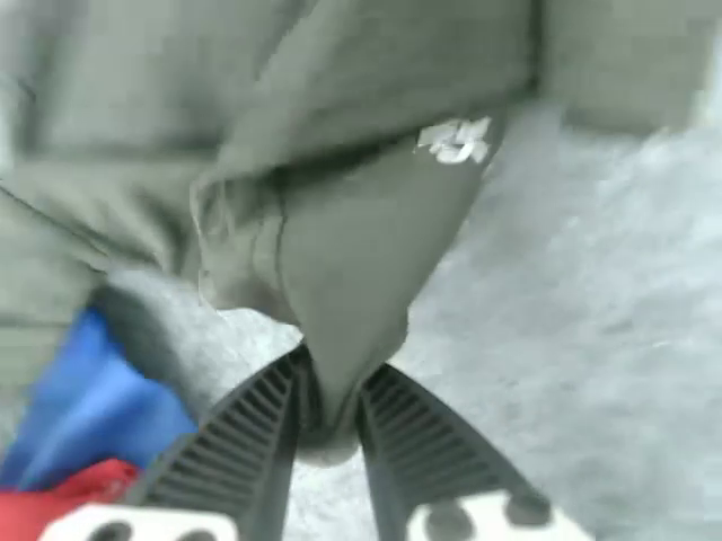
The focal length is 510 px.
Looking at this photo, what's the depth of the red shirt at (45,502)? Around 17.3 centimeters.
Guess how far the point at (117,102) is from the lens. Close to 17.6 centimeters.
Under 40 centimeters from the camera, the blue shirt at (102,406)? Yes.
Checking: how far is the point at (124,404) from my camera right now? Estimated at 18.9 centimeters.
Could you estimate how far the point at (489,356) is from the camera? 19.2 centimeters, roughly.
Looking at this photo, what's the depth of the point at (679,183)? Approximately 17.4 centimeters.
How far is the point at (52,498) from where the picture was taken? 17.6 centimeters, roughly.
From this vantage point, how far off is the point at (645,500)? About 19.3 centimeters from the camera.
